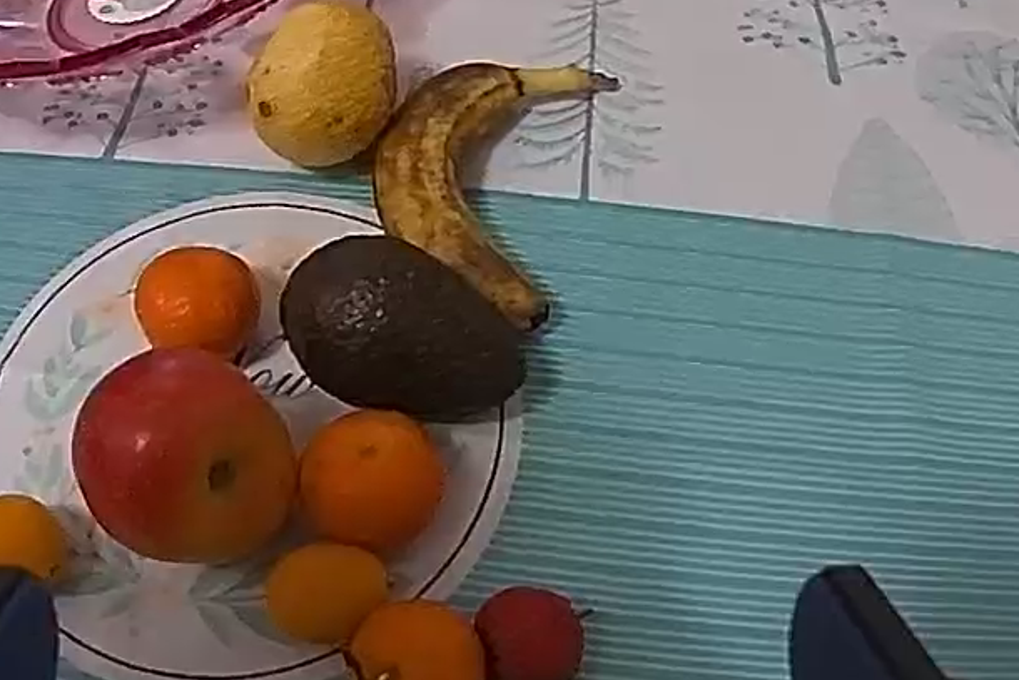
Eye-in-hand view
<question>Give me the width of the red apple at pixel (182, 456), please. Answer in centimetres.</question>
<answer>I'd say 6.9 cm.</answer>
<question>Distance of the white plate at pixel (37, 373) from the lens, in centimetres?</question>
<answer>That's 37.4 cm.</answer>
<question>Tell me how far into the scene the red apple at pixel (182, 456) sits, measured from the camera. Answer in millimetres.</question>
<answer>That's 288 mm.</answer>
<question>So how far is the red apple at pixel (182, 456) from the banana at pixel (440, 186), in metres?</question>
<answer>Straight line: 0.147 m.</answer>
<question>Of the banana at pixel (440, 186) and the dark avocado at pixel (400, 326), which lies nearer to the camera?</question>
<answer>Pretty sure it's the dark avocado.</answer>
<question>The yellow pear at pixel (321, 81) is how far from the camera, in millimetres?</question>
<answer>I'd say 373 mm.</answer>
